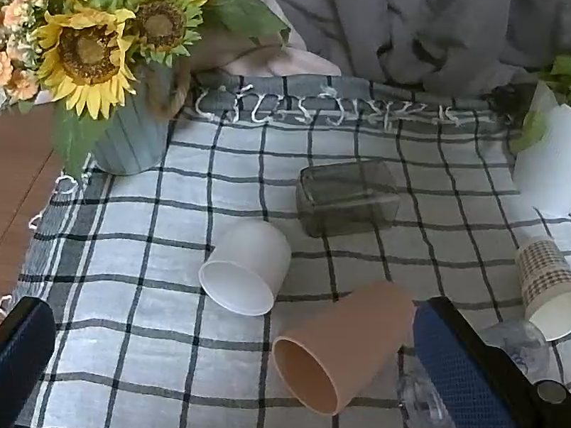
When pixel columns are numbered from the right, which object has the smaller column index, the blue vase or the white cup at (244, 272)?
the white cup
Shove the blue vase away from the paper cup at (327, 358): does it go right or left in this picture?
left
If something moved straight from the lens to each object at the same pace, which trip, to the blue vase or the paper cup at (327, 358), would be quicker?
the paper cup
